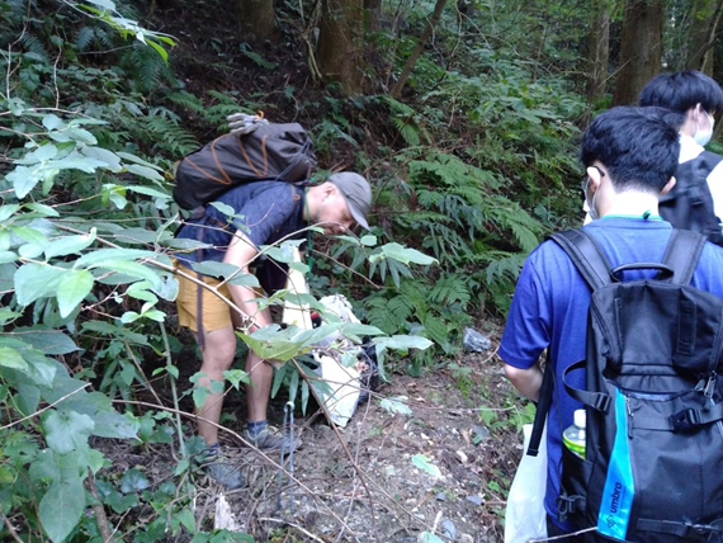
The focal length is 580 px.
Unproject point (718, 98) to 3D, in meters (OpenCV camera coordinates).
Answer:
(1.57, -0.76, 2.54)

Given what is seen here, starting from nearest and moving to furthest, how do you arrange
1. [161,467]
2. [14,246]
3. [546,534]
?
[14,246] < [546,534] < [161,467]

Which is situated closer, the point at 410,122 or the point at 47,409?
the point at 47,409

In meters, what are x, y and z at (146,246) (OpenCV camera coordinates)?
(-0.71, -0.08, 1.93)

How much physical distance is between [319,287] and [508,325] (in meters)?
2.70

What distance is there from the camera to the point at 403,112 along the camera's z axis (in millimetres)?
6891

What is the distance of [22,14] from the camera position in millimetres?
5556

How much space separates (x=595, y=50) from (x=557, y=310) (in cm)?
963

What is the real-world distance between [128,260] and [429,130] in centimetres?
650

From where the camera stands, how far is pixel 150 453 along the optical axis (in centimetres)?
319

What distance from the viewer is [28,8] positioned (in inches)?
220

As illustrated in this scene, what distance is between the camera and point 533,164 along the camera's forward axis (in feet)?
24.2

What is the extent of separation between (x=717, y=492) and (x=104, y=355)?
2.92 meters

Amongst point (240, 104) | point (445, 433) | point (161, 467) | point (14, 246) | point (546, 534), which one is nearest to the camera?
point (14, 246)

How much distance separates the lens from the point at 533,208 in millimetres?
6900

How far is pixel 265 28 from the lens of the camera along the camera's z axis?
8.36 meters

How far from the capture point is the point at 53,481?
140cm

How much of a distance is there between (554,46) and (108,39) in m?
9.69

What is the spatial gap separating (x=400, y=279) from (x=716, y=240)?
109 inches

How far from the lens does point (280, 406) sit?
3818mm

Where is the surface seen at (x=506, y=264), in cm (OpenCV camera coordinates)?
(130, -6, 517)

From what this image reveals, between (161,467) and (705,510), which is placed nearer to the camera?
(705,510)

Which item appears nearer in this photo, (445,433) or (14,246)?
(14,246)
